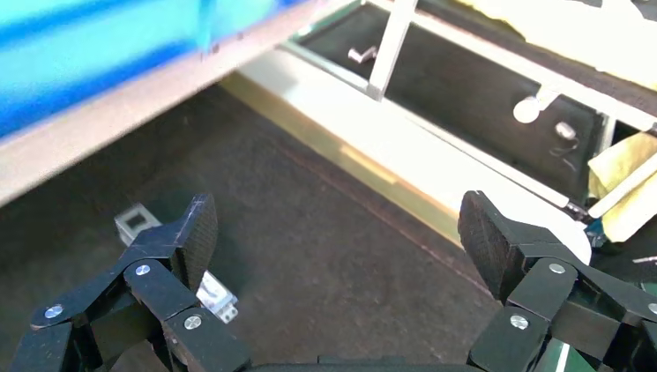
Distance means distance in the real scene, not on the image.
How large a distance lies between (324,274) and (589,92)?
0.702 metres

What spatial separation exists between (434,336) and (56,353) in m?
0.311

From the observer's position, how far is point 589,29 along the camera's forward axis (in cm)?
74.9

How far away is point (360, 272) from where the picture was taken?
0.361 metres

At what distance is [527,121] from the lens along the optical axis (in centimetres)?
121.1

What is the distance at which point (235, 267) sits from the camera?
34.3 cm

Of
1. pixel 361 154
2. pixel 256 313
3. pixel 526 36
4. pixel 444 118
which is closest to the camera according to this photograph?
pixel 256 313

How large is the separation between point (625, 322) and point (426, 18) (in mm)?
881

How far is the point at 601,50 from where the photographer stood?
0.742 m

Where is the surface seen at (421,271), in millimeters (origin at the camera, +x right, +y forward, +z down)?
(89, 372, 82)

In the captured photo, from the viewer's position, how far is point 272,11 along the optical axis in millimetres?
266

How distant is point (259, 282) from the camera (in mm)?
338

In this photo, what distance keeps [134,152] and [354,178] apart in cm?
24.4

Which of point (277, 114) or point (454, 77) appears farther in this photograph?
point (454, 77)

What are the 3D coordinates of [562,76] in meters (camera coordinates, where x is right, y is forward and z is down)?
(0.459, 0.765, -0.216)

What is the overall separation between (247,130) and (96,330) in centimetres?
37.9

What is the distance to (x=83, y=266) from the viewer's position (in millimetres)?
326

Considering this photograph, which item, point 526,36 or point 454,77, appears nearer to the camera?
point 526,36

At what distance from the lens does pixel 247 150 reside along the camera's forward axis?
0.437 metres

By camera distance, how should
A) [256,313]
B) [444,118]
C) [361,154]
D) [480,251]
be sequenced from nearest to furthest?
[480,251]
[256,313]
[361,154]
[444,118]

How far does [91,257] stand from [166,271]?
0.288 m

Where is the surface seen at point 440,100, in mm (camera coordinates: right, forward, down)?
(345, 1195, -263)
